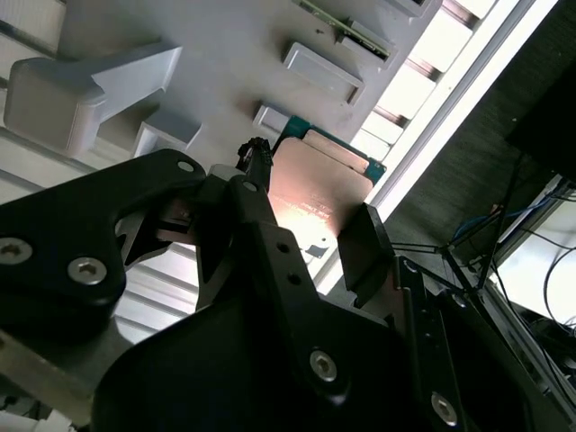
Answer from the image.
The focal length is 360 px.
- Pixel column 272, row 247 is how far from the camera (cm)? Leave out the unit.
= 8.7
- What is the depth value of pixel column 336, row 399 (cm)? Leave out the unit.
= 6.0
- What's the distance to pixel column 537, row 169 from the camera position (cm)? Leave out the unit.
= 115.7
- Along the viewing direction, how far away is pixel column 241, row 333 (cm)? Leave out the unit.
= 7.1
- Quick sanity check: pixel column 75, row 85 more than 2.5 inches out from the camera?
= Yep
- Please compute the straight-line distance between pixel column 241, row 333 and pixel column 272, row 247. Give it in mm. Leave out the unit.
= 23
